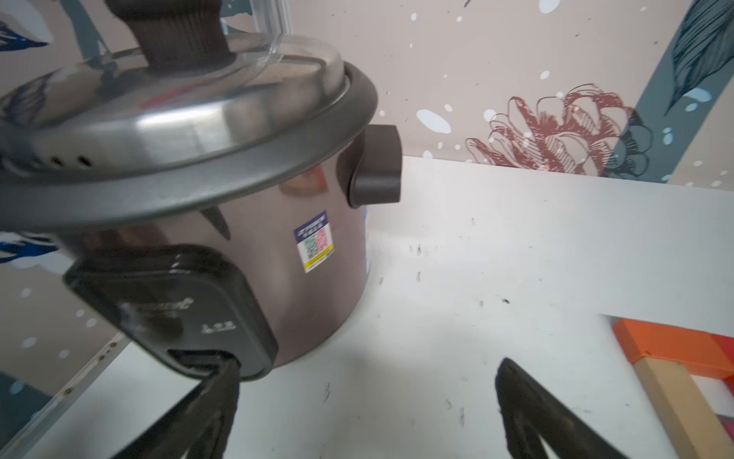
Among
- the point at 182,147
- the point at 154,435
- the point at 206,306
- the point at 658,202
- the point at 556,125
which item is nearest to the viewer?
the point at 154,435

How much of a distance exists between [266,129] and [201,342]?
0.11m

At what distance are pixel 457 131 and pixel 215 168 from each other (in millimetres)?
445

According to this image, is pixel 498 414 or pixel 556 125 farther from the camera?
pixel 556 125

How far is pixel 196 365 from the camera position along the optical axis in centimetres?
14.9

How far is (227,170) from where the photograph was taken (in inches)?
3.54

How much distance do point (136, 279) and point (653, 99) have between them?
1.927 feet

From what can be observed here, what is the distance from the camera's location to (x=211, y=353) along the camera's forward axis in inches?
5.63

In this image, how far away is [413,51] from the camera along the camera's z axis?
408 mm

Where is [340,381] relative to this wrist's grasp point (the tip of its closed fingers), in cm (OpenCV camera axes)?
(-1.9, 6.4, 10.6)

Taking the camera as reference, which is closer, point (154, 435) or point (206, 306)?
point (154, 435)

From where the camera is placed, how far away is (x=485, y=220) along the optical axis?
0.33 metres

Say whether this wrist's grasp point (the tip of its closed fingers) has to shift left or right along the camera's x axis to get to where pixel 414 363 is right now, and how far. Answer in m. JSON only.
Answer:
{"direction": "right", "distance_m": 0.040}

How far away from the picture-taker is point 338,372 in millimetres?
206

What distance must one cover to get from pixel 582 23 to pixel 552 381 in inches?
16.21

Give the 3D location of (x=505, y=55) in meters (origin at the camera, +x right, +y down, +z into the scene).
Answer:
(0.206, -0.233, 0.378)

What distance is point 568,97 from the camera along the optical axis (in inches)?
15.16

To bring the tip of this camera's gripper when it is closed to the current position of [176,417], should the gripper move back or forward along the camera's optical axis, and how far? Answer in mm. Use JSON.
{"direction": "back", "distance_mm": 27}

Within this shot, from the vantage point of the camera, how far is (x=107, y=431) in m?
0.18

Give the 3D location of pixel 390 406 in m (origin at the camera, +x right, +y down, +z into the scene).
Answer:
(0.018, 0.124, 0.188)

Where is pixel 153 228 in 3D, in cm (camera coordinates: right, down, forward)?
(-8.2, 0.1, 10.0)

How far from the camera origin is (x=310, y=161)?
0.340ft

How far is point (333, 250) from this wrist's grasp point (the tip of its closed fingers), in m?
0.07

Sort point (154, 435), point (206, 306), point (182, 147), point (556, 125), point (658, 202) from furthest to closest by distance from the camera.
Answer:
1. point (556, 125)
2. point (658, 202)
3. point (206, 306)
4. point (182, 147)
5. point (154, 435)

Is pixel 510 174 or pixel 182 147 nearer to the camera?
pixel 182 147

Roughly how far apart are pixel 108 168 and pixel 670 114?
1.967 feet

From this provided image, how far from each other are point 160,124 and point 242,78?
0.116ft
